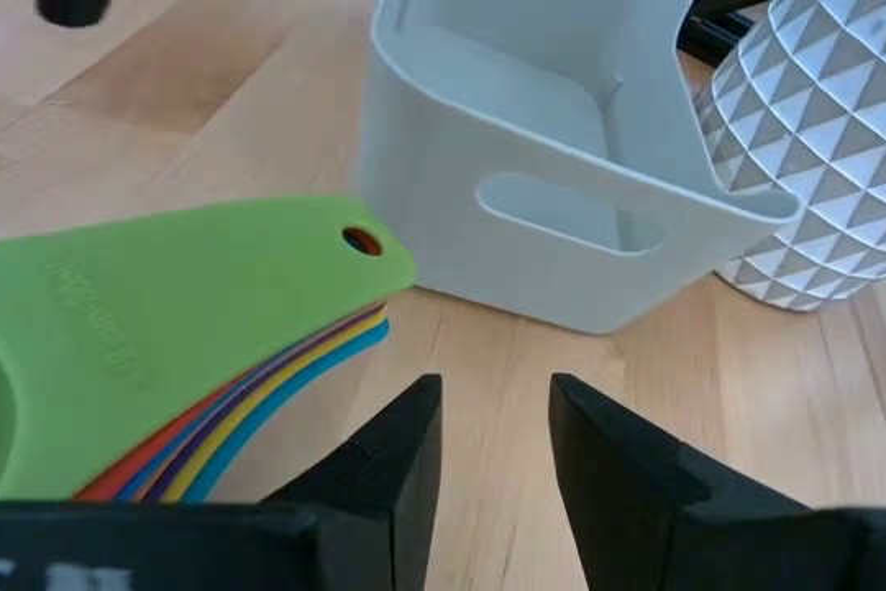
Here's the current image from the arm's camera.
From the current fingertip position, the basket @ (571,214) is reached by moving 0.049 metres right, 0.009 metres up and 0.151 metres forward.
